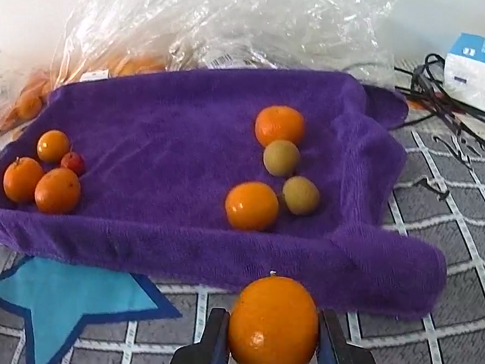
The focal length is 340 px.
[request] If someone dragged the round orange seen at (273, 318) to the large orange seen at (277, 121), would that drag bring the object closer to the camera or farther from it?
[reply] Farther
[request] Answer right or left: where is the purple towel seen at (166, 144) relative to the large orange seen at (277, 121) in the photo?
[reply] Left
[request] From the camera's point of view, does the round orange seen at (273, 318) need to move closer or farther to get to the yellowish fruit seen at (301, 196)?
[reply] Farther
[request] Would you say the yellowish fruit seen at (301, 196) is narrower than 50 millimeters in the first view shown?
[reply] Yep
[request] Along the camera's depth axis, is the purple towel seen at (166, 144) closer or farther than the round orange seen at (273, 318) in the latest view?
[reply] Farther
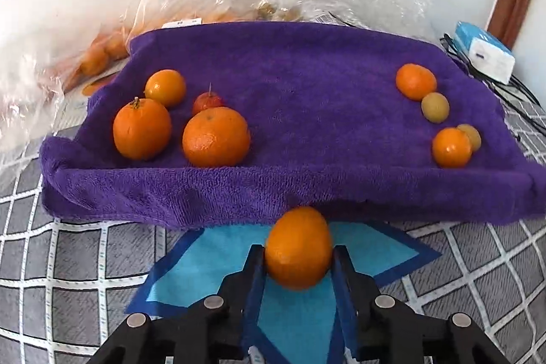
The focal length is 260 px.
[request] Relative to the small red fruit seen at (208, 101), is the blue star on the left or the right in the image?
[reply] Right
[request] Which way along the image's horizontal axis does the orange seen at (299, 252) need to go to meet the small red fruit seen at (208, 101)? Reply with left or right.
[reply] Left
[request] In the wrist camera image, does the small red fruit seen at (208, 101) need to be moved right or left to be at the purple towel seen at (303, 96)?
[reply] Right
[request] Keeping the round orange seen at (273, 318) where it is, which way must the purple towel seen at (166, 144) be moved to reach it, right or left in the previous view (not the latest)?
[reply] Right
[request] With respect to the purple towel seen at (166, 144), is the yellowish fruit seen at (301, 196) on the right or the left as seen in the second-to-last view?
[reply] Right
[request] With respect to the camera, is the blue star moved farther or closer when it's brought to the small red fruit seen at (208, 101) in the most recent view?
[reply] Farther
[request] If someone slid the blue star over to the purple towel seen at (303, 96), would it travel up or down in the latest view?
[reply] Up
